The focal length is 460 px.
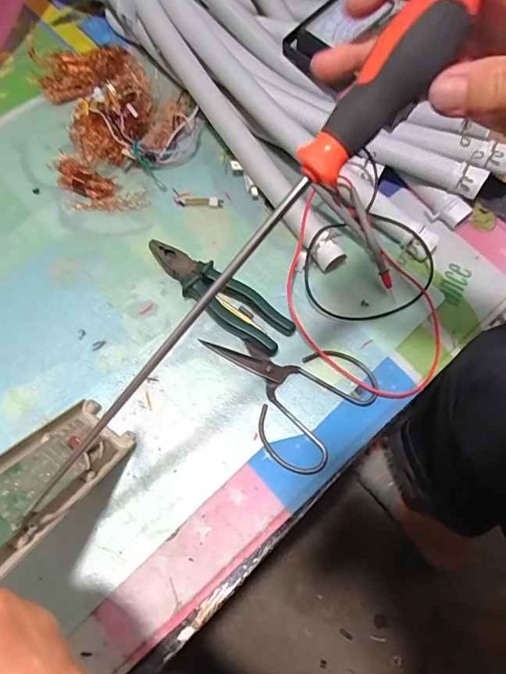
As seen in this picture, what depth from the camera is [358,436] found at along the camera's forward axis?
0.497m

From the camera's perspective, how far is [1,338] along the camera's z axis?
0.516 m

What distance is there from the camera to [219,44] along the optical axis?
23.66 inches

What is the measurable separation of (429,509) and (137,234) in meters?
0.507

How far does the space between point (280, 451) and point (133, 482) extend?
157mm

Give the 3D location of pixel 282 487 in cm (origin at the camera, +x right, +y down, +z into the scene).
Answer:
(3.0, 15.7, 46.8)

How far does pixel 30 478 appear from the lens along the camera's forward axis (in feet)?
1.157

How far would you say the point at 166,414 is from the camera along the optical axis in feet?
1.620

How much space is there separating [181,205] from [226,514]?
1.260 feet

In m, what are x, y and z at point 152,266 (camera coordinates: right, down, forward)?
(-0.123, -0.085, 0.559)

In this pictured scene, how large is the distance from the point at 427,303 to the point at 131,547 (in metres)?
0.432

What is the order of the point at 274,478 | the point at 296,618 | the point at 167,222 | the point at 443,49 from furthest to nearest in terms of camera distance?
the point at 296,618
the point at 167,222
the point at 274,478
the point at 443,49

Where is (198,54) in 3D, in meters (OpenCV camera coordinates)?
(-0.070, -0.359, 0.607)

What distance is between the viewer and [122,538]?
17.32 inches

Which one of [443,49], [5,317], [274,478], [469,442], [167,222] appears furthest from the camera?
[167,222]

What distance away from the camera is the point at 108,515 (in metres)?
0.449

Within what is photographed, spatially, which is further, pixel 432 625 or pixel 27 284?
pixel 432 625

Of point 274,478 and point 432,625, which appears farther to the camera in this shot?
point 432,625

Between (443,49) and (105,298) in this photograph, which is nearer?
(443,49)

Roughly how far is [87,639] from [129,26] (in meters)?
0.751

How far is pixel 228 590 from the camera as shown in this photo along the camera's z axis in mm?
434

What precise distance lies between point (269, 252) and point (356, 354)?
16.6 cm

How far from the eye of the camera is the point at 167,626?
0.414m
